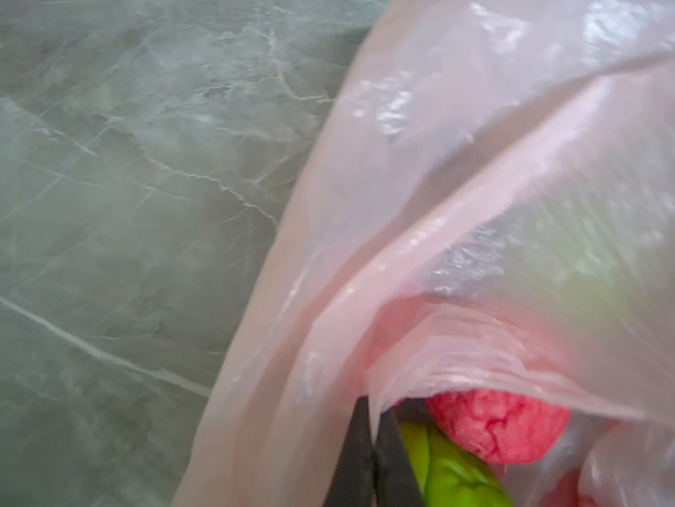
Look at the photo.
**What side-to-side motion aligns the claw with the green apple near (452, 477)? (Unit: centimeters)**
right: 3.5

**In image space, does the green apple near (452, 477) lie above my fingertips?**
No

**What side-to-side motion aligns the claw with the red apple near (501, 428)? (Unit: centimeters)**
right: 5.9

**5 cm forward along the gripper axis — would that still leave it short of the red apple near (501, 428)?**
No

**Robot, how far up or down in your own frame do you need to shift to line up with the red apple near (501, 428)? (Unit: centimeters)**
down: 4.6

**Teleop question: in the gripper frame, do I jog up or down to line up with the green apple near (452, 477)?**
down

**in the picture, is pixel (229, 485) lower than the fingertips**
Yes

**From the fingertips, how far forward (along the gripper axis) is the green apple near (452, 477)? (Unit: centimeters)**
1.4

